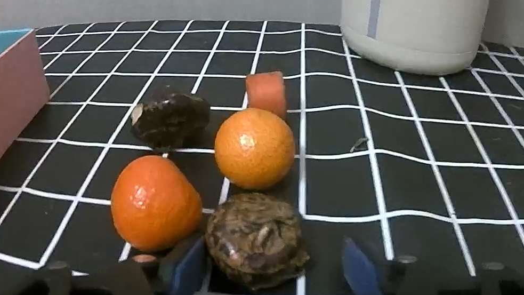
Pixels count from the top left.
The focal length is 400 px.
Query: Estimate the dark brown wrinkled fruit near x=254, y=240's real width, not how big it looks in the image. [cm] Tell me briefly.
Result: Edge to edge, the dark brown wrinkled fruit near x=254, y=240 spans 3.5 centimetres.
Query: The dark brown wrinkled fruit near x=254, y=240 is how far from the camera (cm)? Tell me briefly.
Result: Along the camera's viewing axis, the dark brown wrinkled fruit near x=254, y=240 is 13.7 centimetres out.
